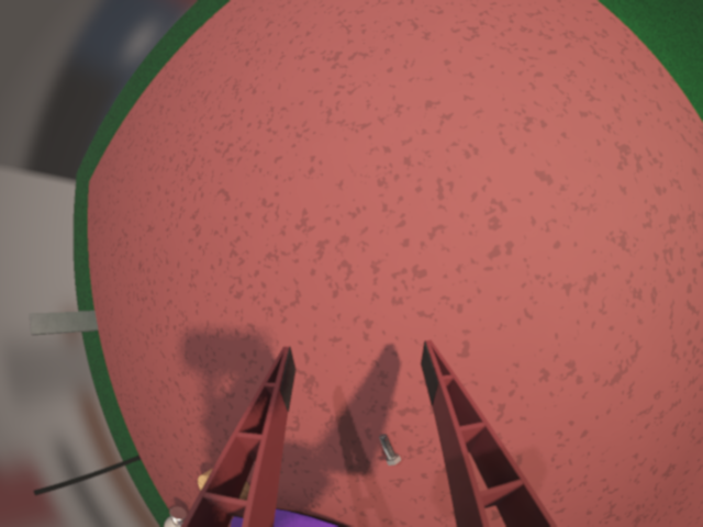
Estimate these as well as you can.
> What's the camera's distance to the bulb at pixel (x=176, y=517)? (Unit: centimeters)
The camera is 22.4 cm from the bulb at pixel (x=176, y=517).
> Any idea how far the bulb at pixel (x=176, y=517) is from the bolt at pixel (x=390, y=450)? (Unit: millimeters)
About 355 mm, straight-line.
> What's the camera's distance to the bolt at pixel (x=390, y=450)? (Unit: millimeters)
The camera is 158 mm from the bolt at pixel (x=390, y=450).
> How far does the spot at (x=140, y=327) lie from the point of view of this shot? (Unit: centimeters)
Its depth is about 28.9 cm.
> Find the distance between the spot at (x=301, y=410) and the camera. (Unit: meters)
Roughly 0.192 m.
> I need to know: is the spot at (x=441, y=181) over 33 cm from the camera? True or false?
false
